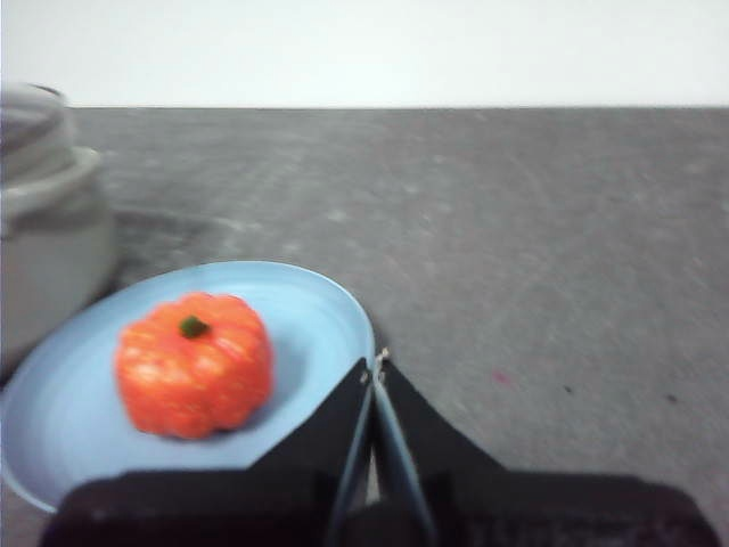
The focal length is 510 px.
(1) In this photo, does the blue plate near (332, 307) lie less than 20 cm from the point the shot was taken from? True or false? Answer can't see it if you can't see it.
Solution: false
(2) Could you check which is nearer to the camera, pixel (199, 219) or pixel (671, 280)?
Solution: pixel (671, 280)
